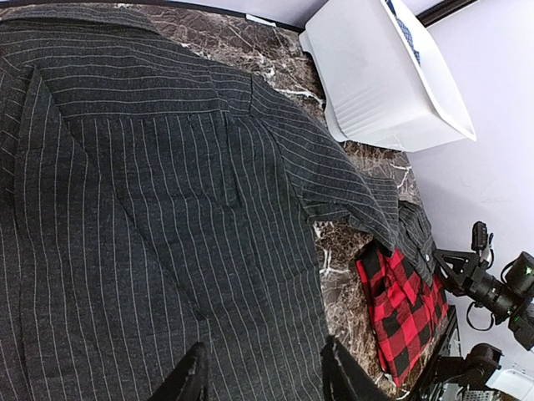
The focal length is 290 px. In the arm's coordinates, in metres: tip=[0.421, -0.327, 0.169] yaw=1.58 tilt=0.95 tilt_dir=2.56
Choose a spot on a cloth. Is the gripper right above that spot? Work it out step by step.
Cloth: pixel (406, 308)
Spot straight below the gripper: (156, 320)
Offset right in the image ≈ 0.380 m
Offset up in the image ≈ -0.015 m (measured parallel to the ground, though from here the point appears above the landing spot)
Image right, in the arm's axes = (cos(yaw), sin(yaw)) = (cos(1.58), sin(1.58)) = (-0.009, 1.000)
Image up, in the arm's axes = (-sin(yaw), cos(yaw)) = (-1.000, -0.009)
Move = offset right × image right + offset up × image up = 0.380 × (-0.009, 1.000) + (-0.015) × (-1.000, -0.009) = (0.012, 0.380) m
Goal = tip + move = (0.421, -0.327) + (0.012, 0.380) = (0.433, 0.053) m
Length of the move = √(0.012² + 0.380²) = 0.380 m
Lined up (within 0.02 m)? 0.380 ≥ 0.02, so no
